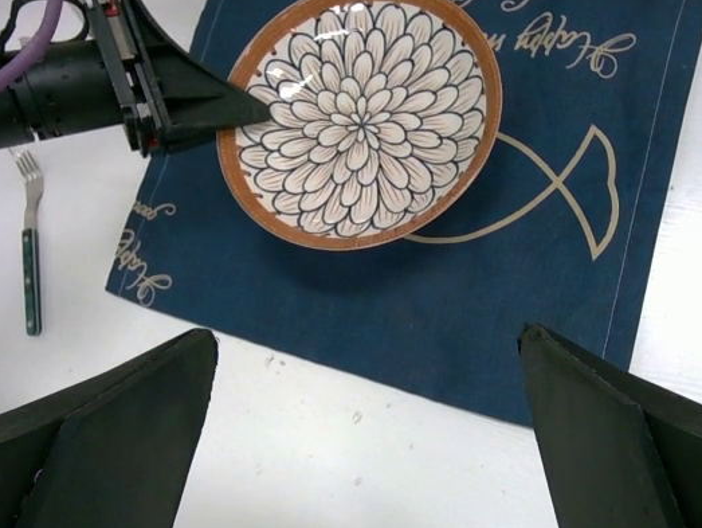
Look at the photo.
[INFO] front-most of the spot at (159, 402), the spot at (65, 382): The spot at (159, 402).
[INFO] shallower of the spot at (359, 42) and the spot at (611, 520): The spot at (611, 520).
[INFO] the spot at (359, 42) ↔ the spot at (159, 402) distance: 14 inches.
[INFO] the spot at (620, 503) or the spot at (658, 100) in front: The spot at (620, 503).
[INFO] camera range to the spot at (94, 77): 14 inches.
